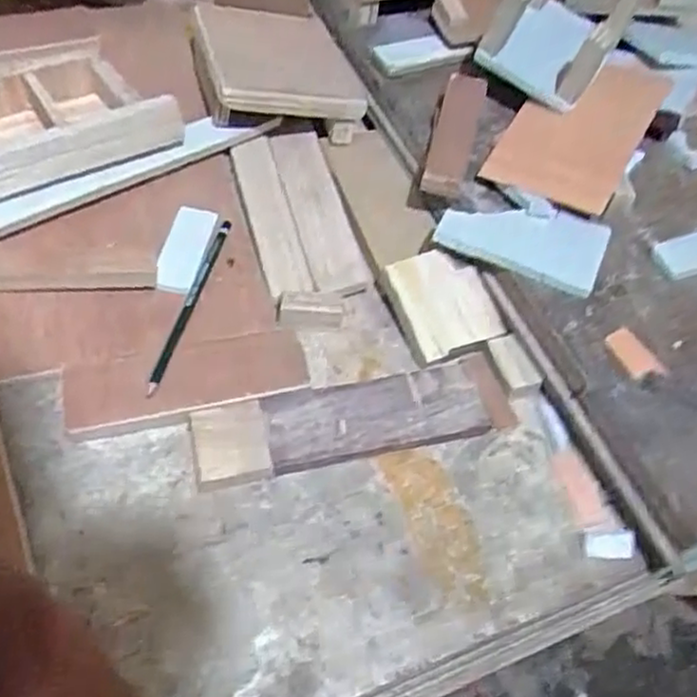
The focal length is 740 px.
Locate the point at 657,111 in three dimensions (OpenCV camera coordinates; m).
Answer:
(0.243, -0.186, 0.581)

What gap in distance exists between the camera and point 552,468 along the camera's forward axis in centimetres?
49.5

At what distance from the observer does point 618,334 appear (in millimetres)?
494

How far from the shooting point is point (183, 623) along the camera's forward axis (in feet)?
1.382

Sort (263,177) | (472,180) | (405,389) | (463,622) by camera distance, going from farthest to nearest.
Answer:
(263,177)
(472,180)
(405,389)
(463,622)

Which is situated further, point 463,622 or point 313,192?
point 313,192

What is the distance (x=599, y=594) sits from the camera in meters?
0.461

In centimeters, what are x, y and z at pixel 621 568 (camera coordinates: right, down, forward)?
(17.1, 13.8, 46.4)

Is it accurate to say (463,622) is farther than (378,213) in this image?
No

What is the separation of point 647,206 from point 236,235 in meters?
0.313

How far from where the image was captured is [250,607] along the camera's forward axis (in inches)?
16.92

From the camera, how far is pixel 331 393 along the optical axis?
49.8cm

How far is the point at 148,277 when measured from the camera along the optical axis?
1.676 feet

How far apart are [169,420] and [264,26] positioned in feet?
1.315

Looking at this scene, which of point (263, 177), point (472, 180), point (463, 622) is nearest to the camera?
point (463, 622)

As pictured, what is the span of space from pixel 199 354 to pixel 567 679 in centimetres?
94.8

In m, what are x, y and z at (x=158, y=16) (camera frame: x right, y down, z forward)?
(-0.175, -0.305, 0.680)

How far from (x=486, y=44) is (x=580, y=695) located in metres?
0.993

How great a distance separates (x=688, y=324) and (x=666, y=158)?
17.0 cm

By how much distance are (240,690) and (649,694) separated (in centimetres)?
98.0

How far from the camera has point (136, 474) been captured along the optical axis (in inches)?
18.19

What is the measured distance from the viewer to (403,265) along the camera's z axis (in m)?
0.545

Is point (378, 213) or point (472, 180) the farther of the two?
point (378, 213)
